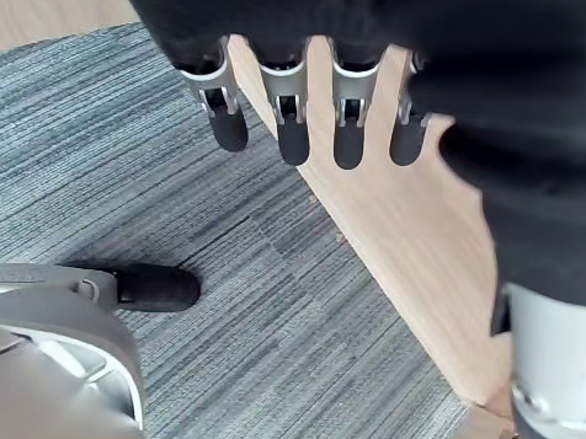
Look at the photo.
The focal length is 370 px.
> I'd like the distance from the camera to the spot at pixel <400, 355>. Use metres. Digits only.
0.669
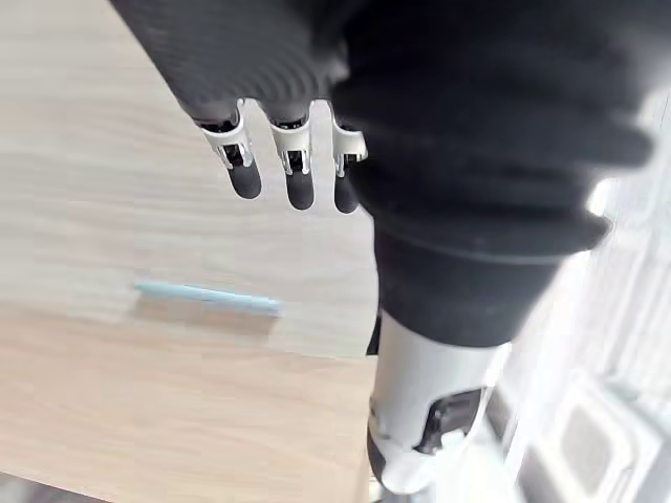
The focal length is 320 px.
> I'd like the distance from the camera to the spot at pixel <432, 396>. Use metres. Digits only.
0.080
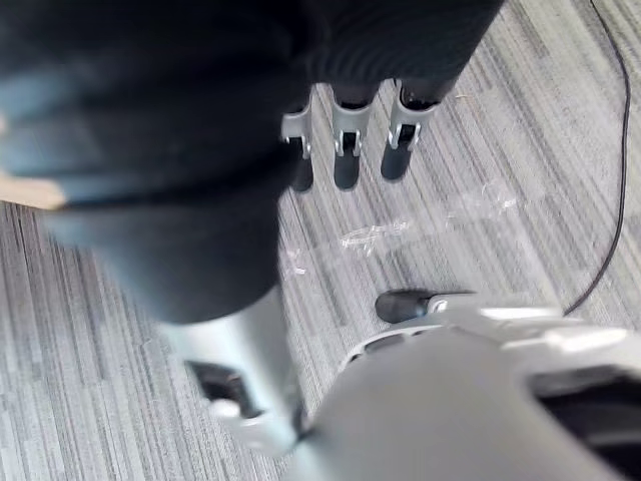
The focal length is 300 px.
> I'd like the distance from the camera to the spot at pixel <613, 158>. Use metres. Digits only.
0.507
